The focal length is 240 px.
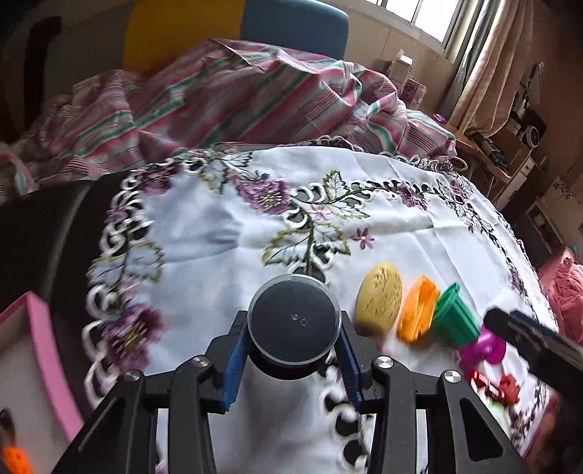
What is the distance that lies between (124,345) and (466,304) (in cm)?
36.8

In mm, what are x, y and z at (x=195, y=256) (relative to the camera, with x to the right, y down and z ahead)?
(-86, 17, 197)

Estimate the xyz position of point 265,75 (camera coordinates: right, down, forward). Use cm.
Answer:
(-5.0, -32.2, 38.8)

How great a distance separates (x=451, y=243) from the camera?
29.8 centimetres

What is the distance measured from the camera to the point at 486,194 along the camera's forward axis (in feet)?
4.463

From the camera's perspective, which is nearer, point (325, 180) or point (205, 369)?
point (205, 369)

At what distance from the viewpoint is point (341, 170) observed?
1.090ft

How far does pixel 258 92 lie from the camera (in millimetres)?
397

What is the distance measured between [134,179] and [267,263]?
0.203 m

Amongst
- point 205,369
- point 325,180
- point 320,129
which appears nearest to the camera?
point 205,369

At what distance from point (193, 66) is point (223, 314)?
0.551m

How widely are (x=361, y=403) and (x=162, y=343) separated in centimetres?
14.9

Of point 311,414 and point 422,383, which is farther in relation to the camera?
point 311,414

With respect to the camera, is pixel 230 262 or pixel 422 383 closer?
pixel 422 383

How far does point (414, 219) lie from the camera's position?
305 millimetres

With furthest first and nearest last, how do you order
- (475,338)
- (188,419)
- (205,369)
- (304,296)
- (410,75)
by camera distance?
1. (410,75)
2. (475,338)
3. (304,296)
4. (205,369)
5. (188,419)

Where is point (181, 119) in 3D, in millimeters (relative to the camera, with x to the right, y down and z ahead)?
(-224, -247, 408)

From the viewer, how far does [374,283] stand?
0.196m

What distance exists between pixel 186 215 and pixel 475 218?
50.8 cm

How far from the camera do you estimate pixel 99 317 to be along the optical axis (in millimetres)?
137

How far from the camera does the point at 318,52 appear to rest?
622mm

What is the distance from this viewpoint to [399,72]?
73.1 centimetres

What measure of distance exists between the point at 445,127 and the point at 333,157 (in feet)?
2.776
